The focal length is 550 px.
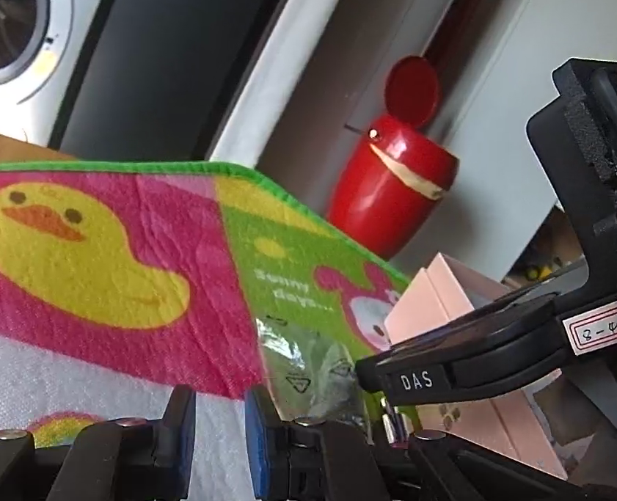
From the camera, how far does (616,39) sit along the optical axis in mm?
1476

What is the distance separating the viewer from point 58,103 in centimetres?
117.8

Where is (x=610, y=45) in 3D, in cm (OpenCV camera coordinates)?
(99.8, -64.6, 148.8)

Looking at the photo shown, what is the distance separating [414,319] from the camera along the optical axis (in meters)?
0.365

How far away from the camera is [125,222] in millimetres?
329

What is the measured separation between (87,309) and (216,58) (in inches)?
39.99

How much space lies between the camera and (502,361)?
163mm

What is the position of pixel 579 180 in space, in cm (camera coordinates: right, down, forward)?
(7.7, -2.0, 14.1)

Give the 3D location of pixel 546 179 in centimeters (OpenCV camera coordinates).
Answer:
(79.1, -23.2, 168.5)

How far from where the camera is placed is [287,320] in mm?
336

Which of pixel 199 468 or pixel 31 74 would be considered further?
pixel 31 74

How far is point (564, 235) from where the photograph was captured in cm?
205.2

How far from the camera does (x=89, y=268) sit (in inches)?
10.65

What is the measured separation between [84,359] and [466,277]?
0.271 m

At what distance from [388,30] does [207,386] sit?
1293 mm

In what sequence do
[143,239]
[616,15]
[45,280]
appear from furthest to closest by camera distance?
[616,15]
[143,239]
[45,280]

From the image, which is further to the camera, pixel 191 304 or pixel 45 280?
pixel 191 304

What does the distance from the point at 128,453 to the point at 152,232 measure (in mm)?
263

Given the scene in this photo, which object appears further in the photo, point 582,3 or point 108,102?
point 582,3

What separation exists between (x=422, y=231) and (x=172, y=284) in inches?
60.90

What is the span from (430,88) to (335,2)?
440 mm

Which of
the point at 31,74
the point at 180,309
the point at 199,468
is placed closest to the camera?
the point at 199,468

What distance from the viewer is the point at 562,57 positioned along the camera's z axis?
1526 mm
